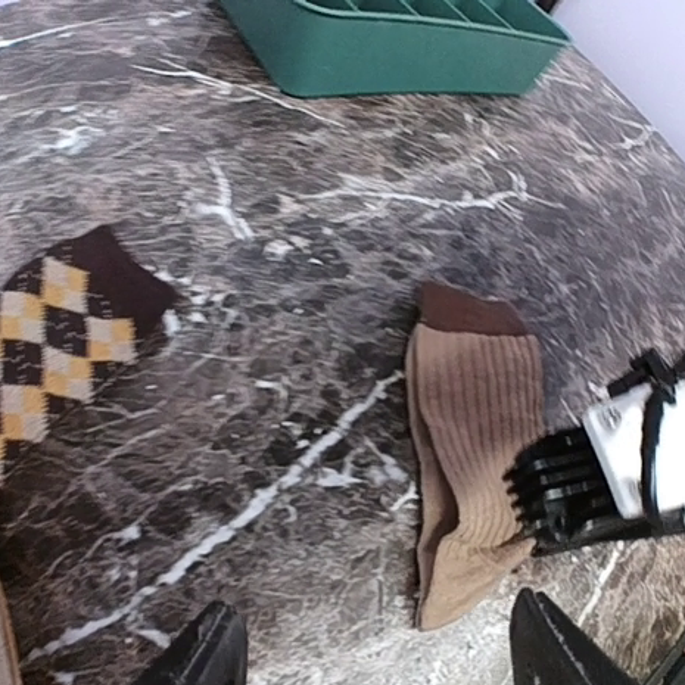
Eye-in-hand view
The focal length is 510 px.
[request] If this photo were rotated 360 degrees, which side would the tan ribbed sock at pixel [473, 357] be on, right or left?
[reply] right
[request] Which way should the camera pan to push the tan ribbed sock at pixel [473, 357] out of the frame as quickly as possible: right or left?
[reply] left
